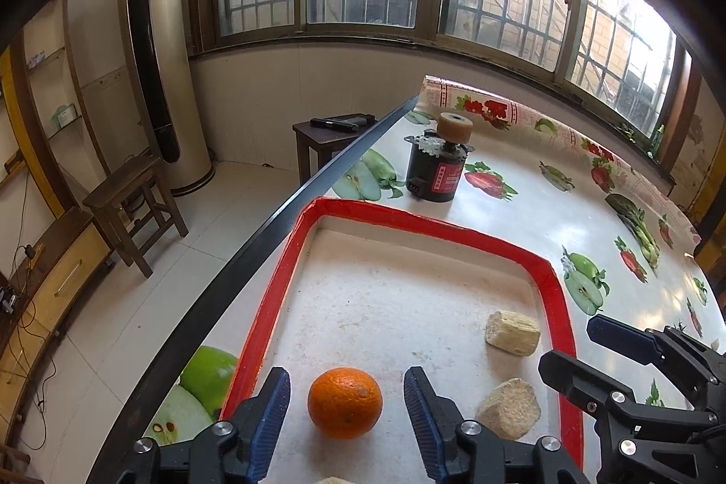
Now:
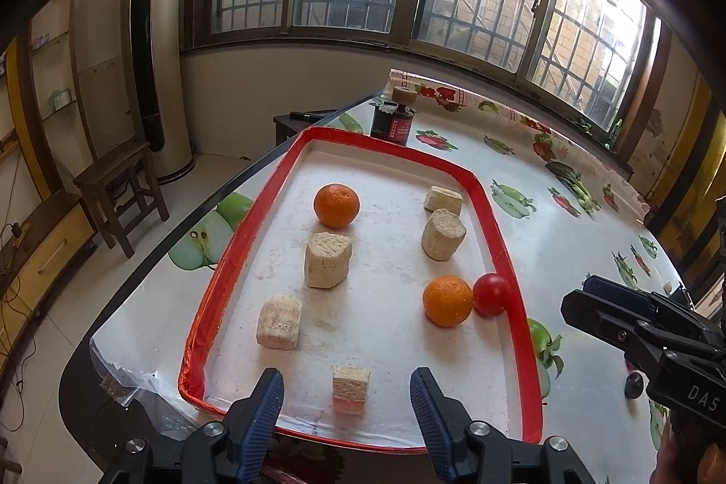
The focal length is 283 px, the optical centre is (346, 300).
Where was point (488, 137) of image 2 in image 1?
[544, 163]
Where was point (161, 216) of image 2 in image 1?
[180, 232]
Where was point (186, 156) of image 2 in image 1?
[205, 164]
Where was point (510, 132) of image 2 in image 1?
[567, 155]
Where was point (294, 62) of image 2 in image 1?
[312, 62]
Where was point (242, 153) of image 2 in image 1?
[264, 160]
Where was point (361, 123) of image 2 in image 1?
[393, 161]
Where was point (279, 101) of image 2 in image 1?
[299, 106]
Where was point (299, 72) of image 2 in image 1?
[318, 73]
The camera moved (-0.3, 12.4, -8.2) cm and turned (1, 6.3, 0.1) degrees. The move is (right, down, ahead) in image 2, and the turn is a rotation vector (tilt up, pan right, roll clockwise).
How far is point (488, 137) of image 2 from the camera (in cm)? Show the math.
Same point in image 1: (544, 163)
Lens distortion: too large to triangulate
Depth ≈ 50.4 cm
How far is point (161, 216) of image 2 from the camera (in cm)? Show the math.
Same point in image 1: (180, 232)
Lens distortion: too large to triangulate
Depth ≈ 125.7 cm
